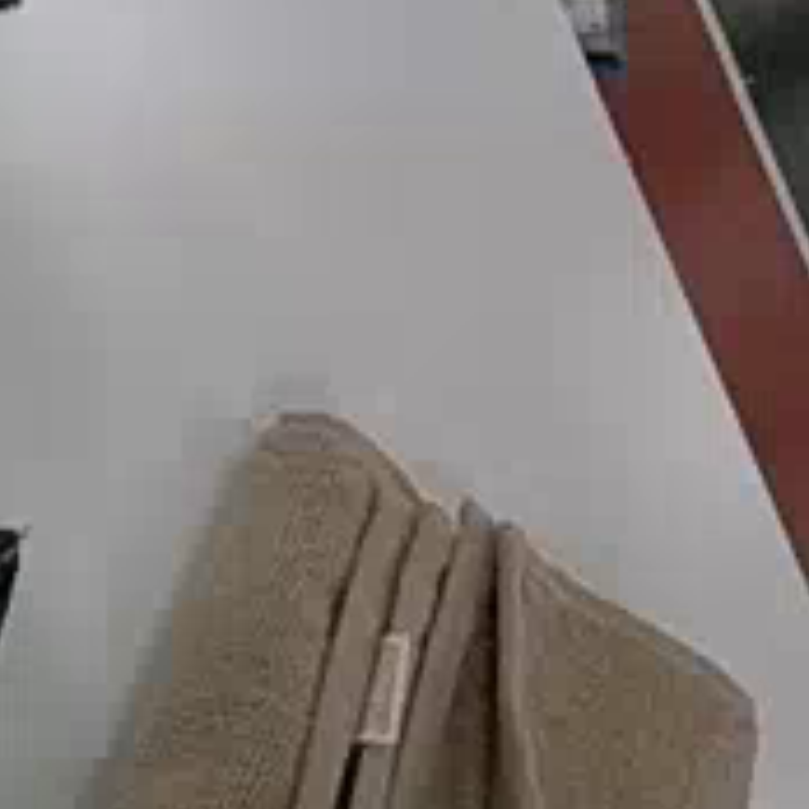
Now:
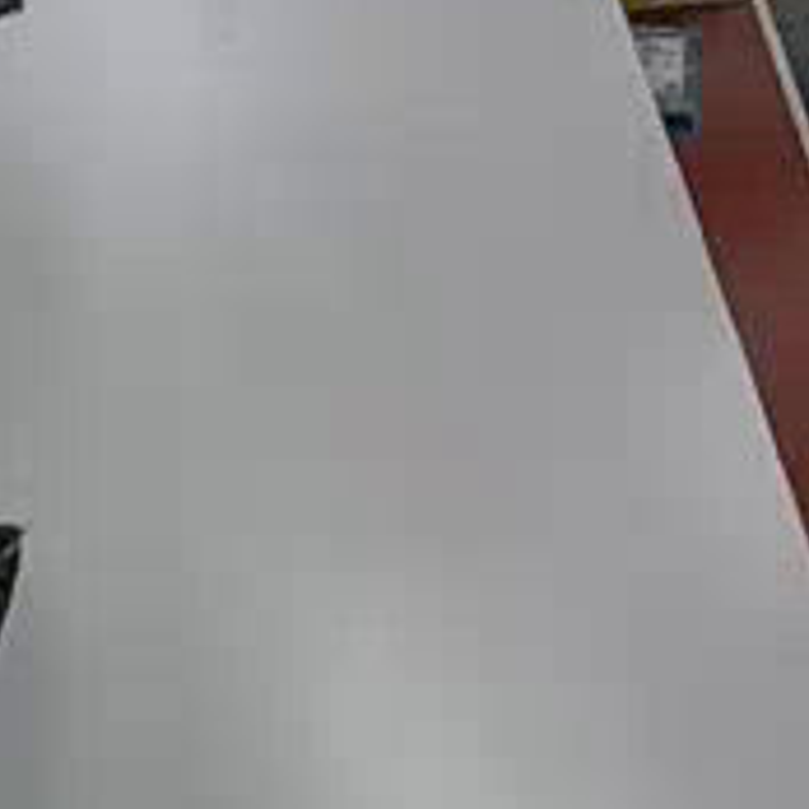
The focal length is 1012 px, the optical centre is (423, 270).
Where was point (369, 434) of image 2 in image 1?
[329, 323]
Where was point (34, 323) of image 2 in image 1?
[25, 229]
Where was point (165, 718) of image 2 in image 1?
[172, 566]
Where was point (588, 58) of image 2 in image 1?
out of view
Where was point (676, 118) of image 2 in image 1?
[602, 57]
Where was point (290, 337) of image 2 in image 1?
[251, 238]
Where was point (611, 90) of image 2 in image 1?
[527, 10]
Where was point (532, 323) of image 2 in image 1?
[469, 223]
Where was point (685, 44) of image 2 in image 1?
out of view
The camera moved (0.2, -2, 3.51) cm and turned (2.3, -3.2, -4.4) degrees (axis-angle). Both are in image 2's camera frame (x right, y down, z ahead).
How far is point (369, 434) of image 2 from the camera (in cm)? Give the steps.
Match in image 1: (329, 323)
Lens distortion: small
With the camera's turn undone = (329, 323) rotated by (-2.3, 3.2, 4.4) degrees = (380, 358)
Shift in y = 358 - 434 = -76 px
Pixels from centre = 358 - 270 = 88 px
Depth = (focal length * move down - pixels from centre * move ahead) / shift = (1012 * (-2) - 88 * 3.51) / (-76) = (-2024 - 308.88) / (-76) = -2332.88 / (-76) = 30.7 cm
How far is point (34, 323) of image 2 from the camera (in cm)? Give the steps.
Match in image 1: (25, 229)
Lens distortion: small
With the camera's turn undone = (25, 229) rotated by (-2.3, 3.2, 4.4) degrees = (92, 242)
Shift in y = 242 - 323 = -81 px
Pixels from centre = 242 - 270 = -28 px
Depth = (focal length * move down - pixels from centre * move ahead) / shift = (1012 * (-2) - (-28) * 3.51) / (-81) = (-2024 - (-98.28)) / (-81) = -1925.72 / (-81) = 23.8 cm
